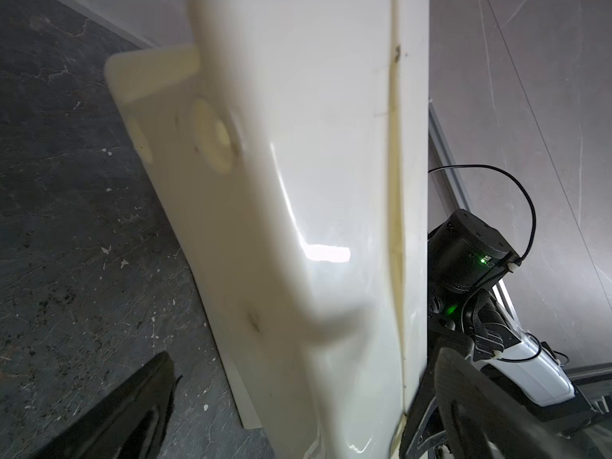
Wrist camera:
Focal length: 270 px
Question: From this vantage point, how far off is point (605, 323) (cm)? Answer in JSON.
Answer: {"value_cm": 62.8}

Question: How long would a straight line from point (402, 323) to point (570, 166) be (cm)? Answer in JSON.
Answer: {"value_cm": 76.8}

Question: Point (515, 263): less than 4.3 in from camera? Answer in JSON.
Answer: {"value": false}

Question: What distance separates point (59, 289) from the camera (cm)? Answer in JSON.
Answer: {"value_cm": 25.2}

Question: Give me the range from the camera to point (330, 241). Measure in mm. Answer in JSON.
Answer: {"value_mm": 73}

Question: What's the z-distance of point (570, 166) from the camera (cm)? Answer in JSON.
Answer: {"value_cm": 60.9}

